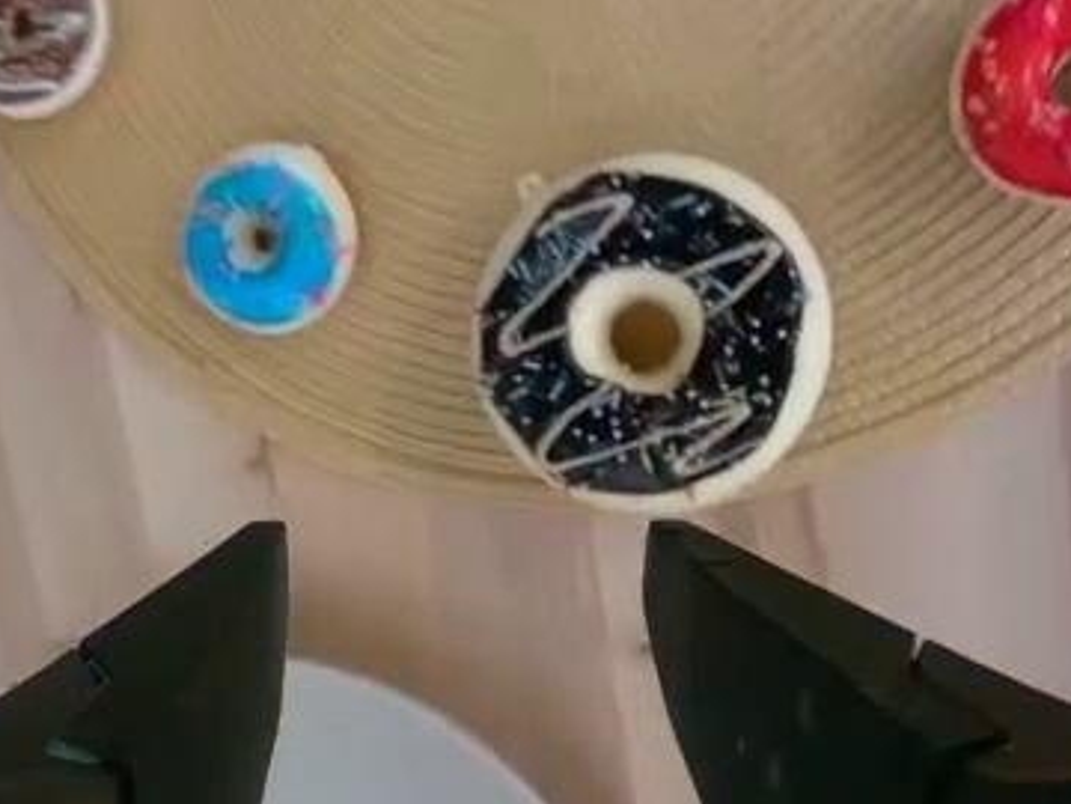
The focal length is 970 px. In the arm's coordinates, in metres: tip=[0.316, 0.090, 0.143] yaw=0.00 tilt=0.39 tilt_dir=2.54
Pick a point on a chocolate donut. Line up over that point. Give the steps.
Chocolate donut: at (655, 329)
Spot straight below the gripper: (609, 421)
Offset right in the image: about 0.009 m
Offset up in the image: about 0.020 m
Image right, in the arm's axes = (cos(yaw), sin(yaw)) = (cos(0.00), sin(0.00)) = (1.000, 0.000)
Image up, in the arm's axes = (-sin(yaw), cos(yaw)) = (0.000, 1.000)
Move = offset right * image right + offset up * image up = 0.009 * (1.000, 0.000) + 0.020 * (0.000, 1.000) = (0.009, 0.020) m
Goal = tip + move = (0.316, 0.090) + (0.009, 0.020) = (0.325, 0.110) m
Length of the move = sqrt(0.009^2 + 0.020^2) = 0.022 m
Already lined up (within 0.02 m)? 0.022 >= 0.02, so no
